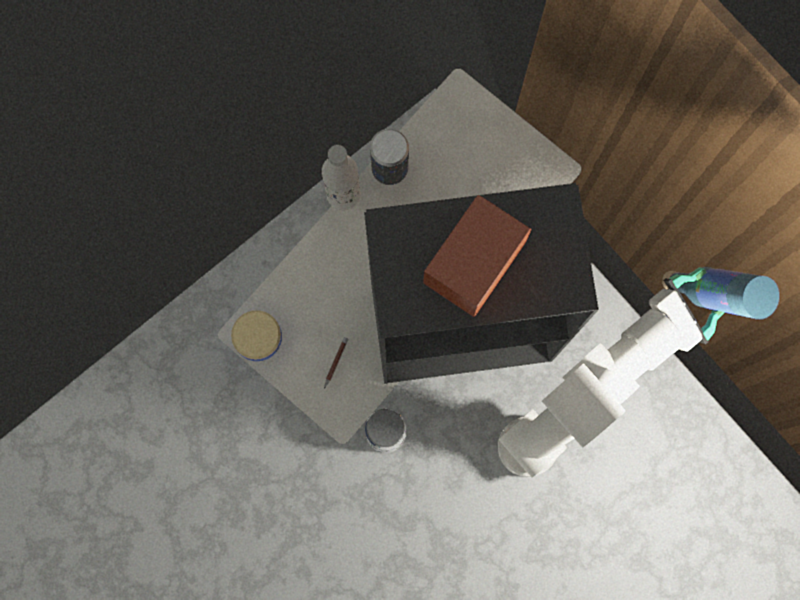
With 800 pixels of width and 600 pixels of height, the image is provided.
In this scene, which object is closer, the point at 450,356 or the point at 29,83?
the point at 450,356

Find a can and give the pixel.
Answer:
(256,335)

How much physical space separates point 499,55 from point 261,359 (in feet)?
4.37

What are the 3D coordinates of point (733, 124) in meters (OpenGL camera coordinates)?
(0.550, 0.289, -2.005)

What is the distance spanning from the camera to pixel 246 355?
207.2 cm

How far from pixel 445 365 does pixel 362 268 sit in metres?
0.23

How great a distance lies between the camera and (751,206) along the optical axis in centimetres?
216.5

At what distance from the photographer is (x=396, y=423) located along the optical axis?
6.499 ft

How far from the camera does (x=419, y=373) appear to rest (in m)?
2.10

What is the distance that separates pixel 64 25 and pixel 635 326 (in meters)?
1.94

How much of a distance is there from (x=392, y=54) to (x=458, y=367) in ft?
4.07

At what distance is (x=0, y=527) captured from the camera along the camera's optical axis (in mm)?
2052

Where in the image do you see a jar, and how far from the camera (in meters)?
(385, 430), 1.979 meters

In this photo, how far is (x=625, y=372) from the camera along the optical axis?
1741 mm

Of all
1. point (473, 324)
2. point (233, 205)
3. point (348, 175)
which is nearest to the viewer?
point (473, 324)

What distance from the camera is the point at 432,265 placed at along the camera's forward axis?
1.55 meters

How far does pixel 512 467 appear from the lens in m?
2.04

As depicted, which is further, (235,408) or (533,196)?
(235,408)

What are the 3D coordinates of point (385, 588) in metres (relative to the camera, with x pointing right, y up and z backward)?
(-0.024, -0.483, -2.035)
